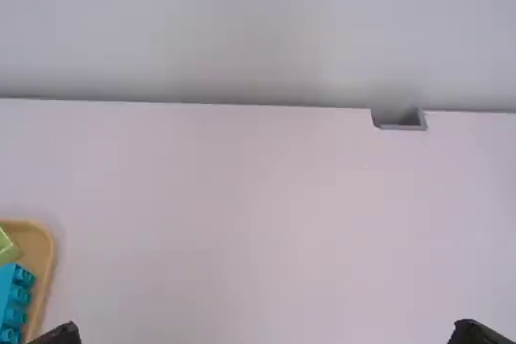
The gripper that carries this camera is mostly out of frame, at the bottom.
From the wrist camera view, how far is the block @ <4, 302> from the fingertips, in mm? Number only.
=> 285
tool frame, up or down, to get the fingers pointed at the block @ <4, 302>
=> down
